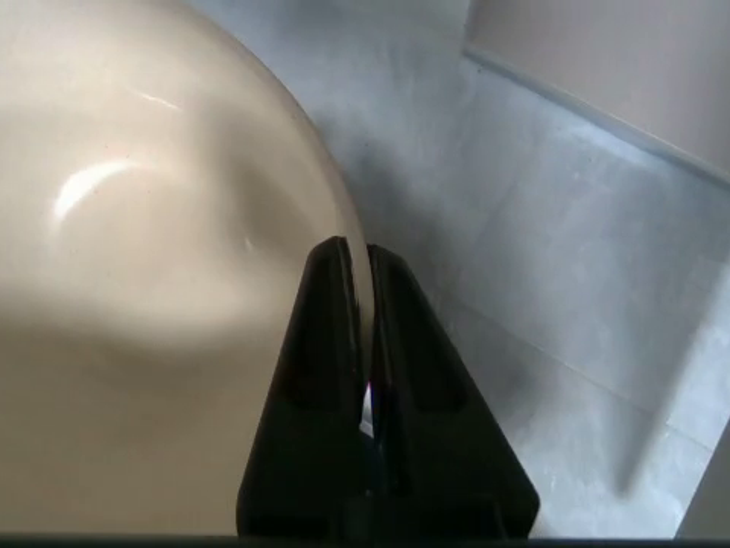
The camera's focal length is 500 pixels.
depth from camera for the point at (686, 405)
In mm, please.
638 millimeters
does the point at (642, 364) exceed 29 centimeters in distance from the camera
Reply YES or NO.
YES
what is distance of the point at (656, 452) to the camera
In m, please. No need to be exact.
0.65 meters
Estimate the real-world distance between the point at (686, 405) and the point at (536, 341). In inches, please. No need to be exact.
7 inches
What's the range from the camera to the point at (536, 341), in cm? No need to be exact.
65 centimeters
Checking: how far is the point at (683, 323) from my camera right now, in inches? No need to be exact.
25 inches
